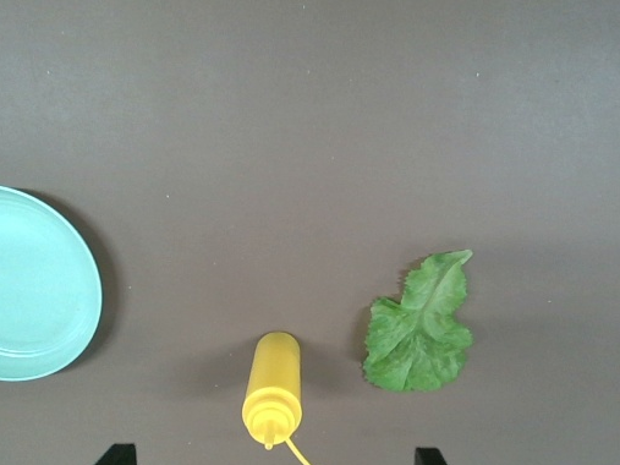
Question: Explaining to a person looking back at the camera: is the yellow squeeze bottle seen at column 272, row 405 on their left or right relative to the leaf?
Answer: Right

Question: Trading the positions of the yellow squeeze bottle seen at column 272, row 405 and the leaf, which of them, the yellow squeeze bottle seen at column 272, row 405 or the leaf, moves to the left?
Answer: The leaf

